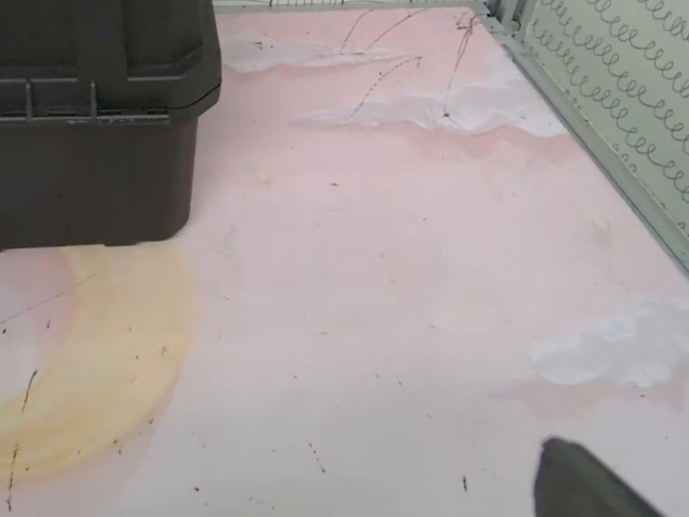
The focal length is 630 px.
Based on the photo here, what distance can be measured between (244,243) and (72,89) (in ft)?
0.447

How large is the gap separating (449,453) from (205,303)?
126 millimetres

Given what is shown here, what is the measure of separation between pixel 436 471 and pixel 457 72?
292 mm

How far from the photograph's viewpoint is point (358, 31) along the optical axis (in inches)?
19.87

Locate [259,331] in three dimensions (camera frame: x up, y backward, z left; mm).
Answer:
(-31, -314, 43)

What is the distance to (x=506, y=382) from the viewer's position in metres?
0.326

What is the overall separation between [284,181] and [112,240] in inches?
4.32

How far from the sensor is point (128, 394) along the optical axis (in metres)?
0.281

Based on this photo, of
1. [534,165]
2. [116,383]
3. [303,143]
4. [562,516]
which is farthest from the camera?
[534,165]

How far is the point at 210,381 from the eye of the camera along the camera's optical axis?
29.4 centimetres

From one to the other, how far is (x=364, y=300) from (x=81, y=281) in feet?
0.474

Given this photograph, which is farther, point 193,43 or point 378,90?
point 378,90

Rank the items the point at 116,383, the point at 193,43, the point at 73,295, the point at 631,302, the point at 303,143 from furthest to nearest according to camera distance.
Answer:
the point at 303,143
the point at 631,302
the point at 73,295
the point at 116,383
the point at 193,43

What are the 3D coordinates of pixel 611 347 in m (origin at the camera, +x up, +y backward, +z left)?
(-0.036, -0.350, -0.127)

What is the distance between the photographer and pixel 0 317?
0.947 ft

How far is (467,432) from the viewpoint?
306 mm

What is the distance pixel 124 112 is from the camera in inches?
9.56

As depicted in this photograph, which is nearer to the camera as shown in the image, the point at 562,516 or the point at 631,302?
the point at 562,516

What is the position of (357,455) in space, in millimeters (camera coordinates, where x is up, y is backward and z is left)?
(-74, -289, -2)

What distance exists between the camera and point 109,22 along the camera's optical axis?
0.716 ft

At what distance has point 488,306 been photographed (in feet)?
1.154

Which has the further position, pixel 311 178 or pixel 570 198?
pixel 570 198

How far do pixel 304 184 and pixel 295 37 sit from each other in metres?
0.158
